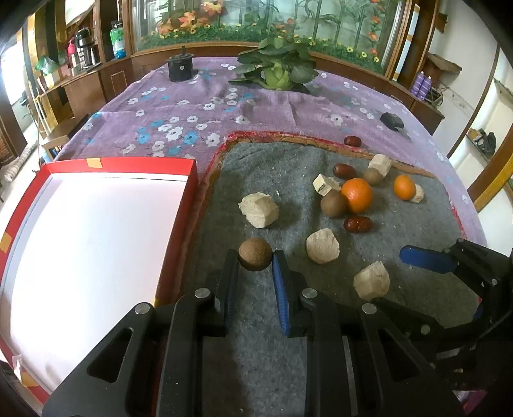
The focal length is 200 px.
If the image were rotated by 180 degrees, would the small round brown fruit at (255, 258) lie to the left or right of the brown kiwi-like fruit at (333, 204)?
right
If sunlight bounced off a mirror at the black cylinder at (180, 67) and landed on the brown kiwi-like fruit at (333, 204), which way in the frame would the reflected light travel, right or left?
right
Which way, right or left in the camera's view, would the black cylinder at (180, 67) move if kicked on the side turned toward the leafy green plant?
left
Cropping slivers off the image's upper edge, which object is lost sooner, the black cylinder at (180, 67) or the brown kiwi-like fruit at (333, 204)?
the black cylinder
